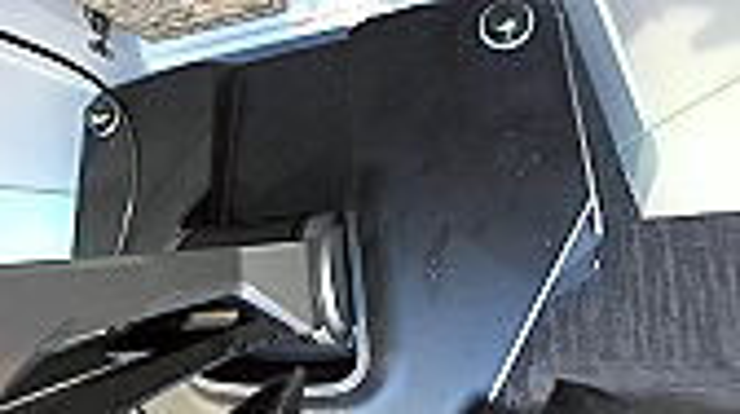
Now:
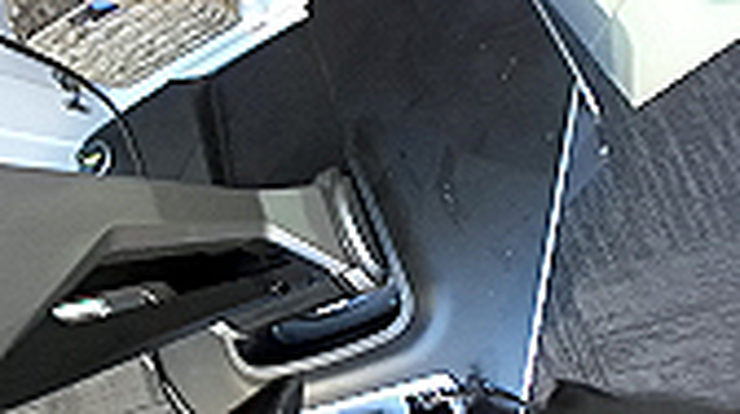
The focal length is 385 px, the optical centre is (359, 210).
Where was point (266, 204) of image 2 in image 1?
[245, 263]
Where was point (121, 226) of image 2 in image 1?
[77, 316]
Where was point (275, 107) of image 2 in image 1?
[293, 121]
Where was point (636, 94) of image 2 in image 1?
[648, 206]
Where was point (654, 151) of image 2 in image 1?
[648, 263]
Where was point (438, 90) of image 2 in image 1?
[454, 162]
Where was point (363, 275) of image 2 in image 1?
[326, 334]
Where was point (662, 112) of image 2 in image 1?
[669, 227]
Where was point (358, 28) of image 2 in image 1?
[395, 73]
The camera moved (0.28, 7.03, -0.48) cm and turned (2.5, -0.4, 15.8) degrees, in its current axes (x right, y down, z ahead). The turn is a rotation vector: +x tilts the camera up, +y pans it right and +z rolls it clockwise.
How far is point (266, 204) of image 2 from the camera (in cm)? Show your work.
Match in image 1: (245, 263)
Lens distortion: small
Corrected for the turn = (245, 263) rotated by (-2.5, 0.4, -15.8) degrees = (268, 309)
Parallax in y = 309 - 204 = 105 px
Pixels from centre = 309 - 210 = 99 px
Depth = (focal length * move down - pixels from centre * move ahead) / parallax = (385 * 7.03 - 99 * (-0.48)) / 105 = (2706.55 - (-47.52)) / 105 = 2754.07 / 105 = 26.2 cm
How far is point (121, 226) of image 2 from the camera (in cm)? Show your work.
Match in image 1: (77, 316)
Lens distortion: small
Corrected for the turn = (77, 316) rotated by (-2.5, 0.4, -15.8) degrees = (118, 407)
Parallax in y = 407 - 226 = 181 px
Pixels from centre = 407 - 210 = 197 px
Depth = (focal length * move down - pixels from centre * move ahead) / parallax = (385 * 7.03 - 197 * (-0.48)) / 181 = (2706.55 - (-94.56)) / 181 = 2801.11 / 181 = 15.5 cm
